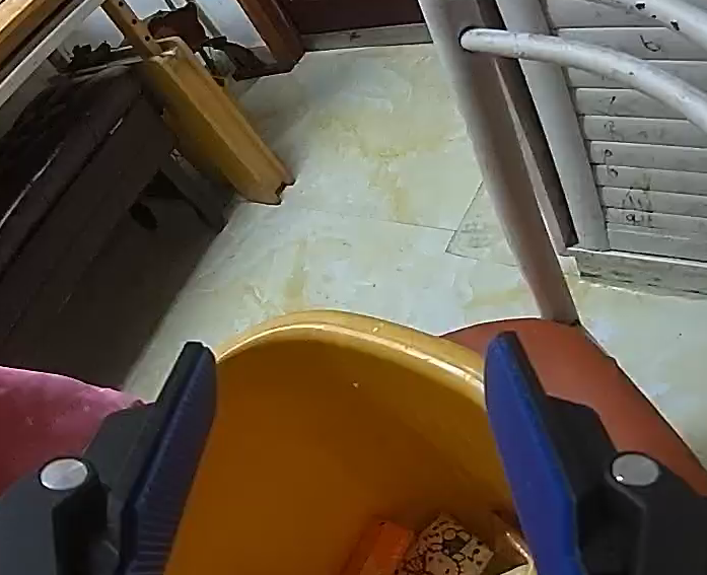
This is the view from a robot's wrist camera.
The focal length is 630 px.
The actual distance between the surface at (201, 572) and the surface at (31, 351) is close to 96.7 cm.
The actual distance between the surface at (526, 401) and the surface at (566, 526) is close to 2.7 cm.
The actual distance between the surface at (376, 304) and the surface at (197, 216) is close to 67.6 cm.
